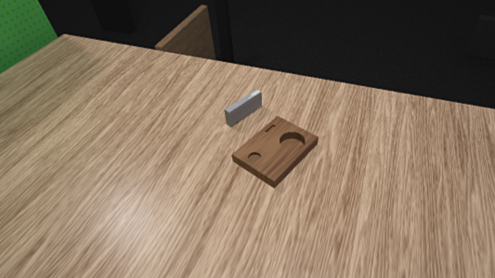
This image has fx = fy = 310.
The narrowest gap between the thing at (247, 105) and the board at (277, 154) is 0.04 m.
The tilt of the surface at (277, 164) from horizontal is 0 deg.
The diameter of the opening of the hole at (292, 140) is 0.03 m.
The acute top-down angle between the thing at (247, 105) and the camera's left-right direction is 44 deg.
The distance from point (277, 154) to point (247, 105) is 0.09 m.
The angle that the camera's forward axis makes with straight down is 45 deg.
